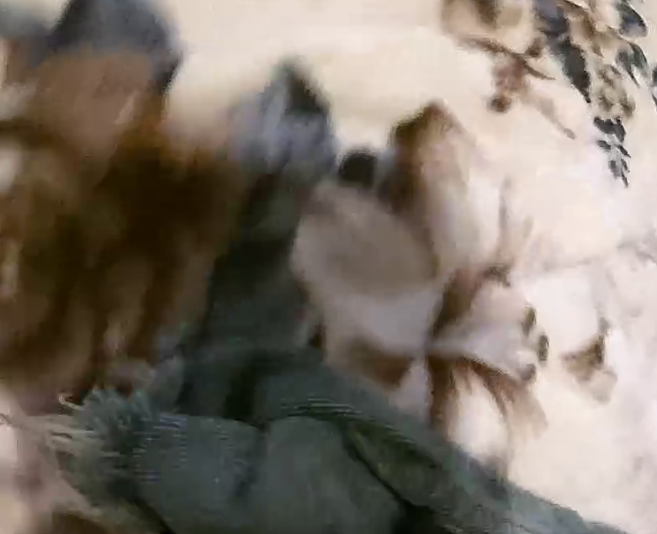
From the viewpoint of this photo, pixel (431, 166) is 178 millimetres away.
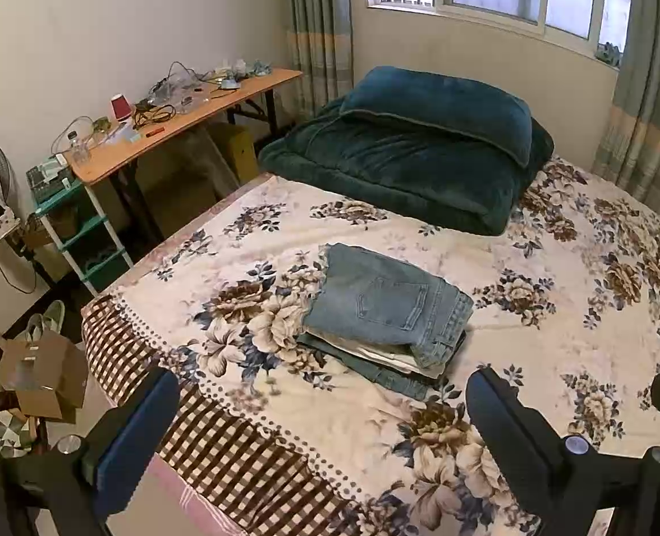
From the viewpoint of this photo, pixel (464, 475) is 562 millimetres away.
